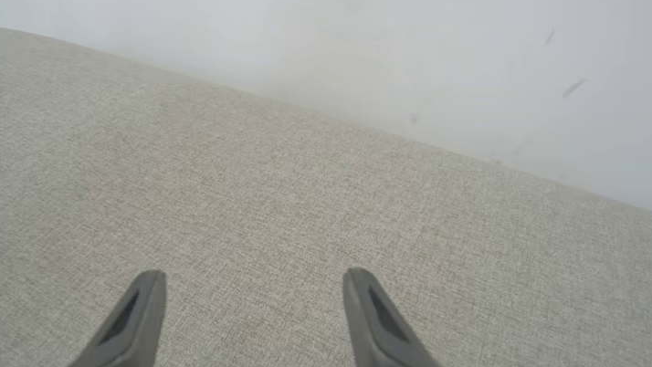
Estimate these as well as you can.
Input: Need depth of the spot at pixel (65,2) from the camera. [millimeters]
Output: 581 millimeters, roughly.
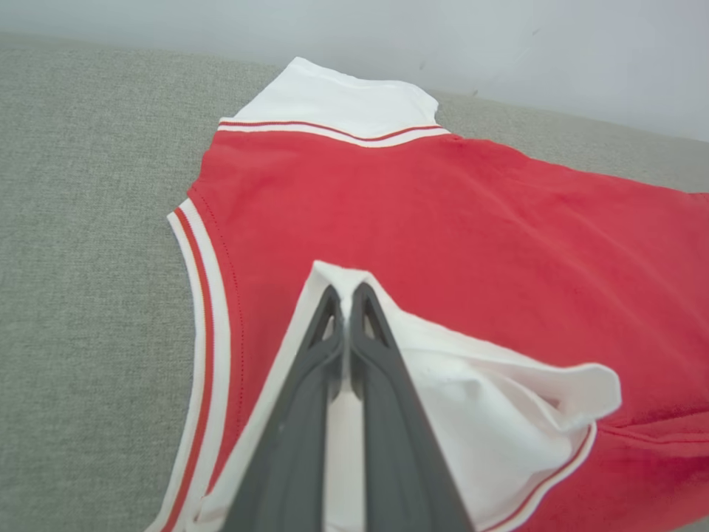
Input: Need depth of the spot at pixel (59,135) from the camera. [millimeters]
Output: 180 millimeters, roughly.
